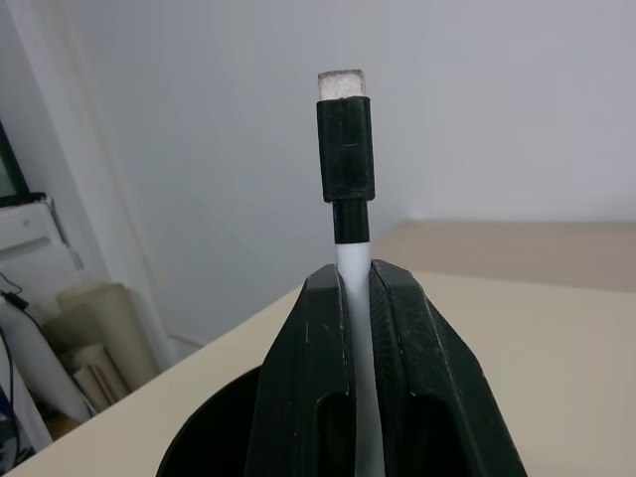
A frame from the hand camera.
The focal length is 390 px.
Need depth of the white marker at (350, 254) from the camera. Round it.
9 centimetres.
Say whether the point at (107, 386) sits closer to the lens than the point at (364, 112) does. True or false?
False.
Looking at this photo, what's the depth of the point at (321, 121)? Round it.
9 centimetres.
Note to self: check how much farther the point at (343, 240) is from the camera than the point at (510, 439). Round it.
4 centimetres.
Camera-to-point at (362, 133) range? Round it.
9 centimetres.
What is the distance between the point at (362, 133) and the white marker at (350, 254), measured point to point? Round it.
3 centimetres.
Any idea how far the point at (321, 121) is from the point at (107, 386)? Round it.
134 centimetres.
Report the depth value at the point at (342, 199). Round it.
9 centimetres.
